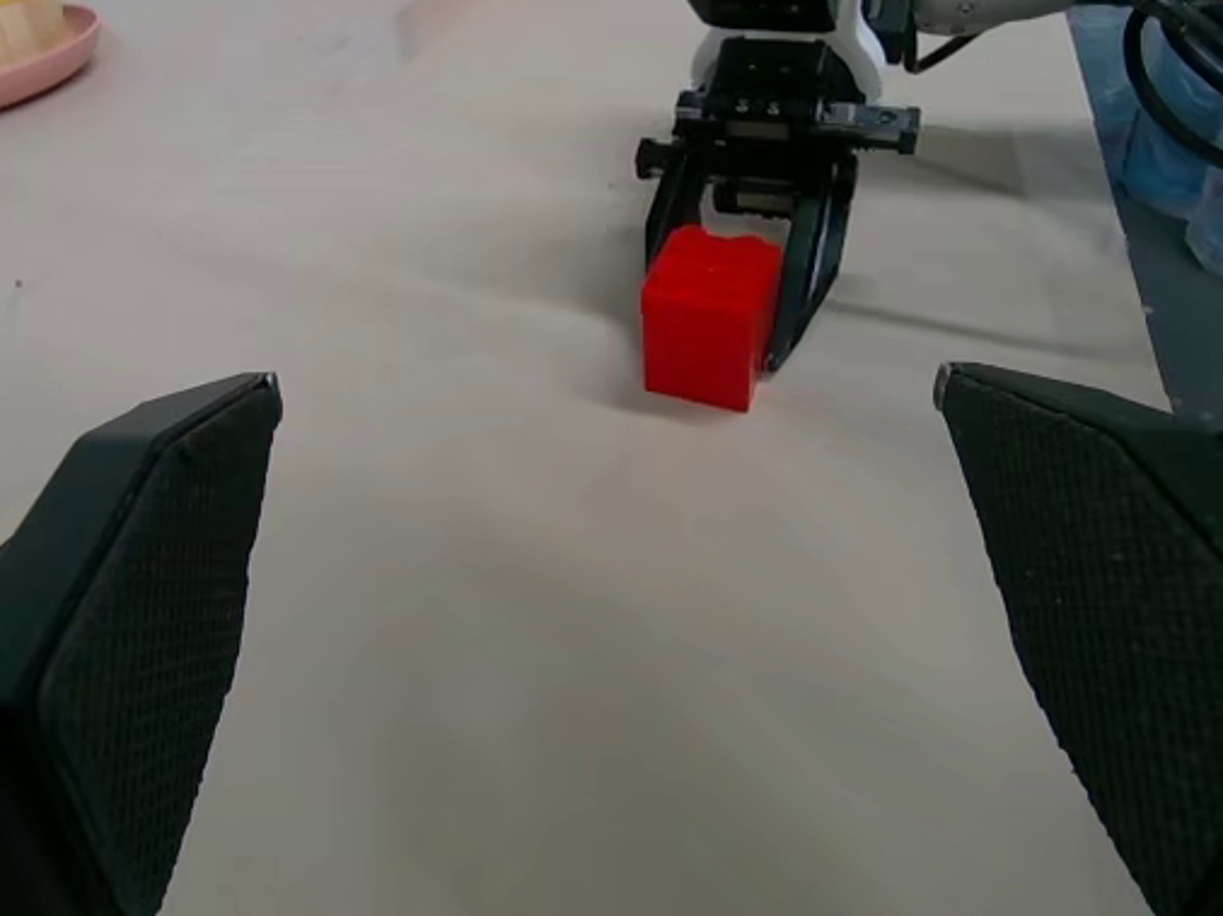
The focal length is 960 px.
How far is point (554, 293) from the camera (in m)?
0.328
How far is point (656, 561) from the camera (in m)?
0.225
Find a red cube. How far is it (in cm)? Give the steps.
Location: (714, 317)
Edge pixels: (690, 401), (719, 237)
Span in pixels = sqrt((719 - 690)**2 + (401 - 237)**2) = 167 px
Physical span ~ 4.7 cm
Depth = focal length * physical span / span in pixels = 960 * 4.7 / 167 = 27.0 cm
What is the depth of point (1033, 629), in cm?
8.3
